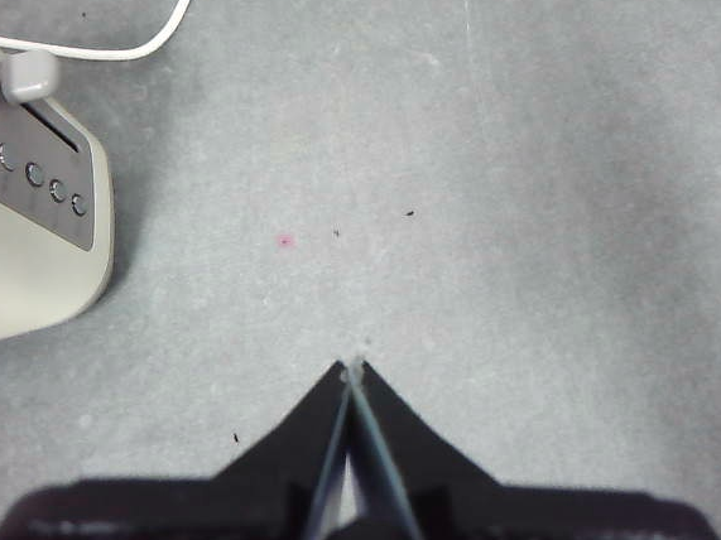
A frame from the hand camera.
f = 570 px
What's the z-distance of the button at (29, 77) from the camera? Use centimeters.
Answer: About 28.4 cm.
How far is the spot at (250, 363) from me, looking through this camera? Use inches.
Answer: Looks like 14.6 in.
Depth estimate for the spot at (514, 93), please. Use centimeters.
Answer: It's 40.3 cm away.
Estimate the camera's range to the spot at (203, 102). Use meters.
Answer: Roughly 0.432 m from the viewpoint.
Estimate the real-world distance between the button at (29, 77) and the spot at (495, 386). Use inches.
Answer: Roughly 12.0 in.
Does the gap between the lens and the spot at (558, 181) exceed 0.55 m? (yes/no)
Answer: No.
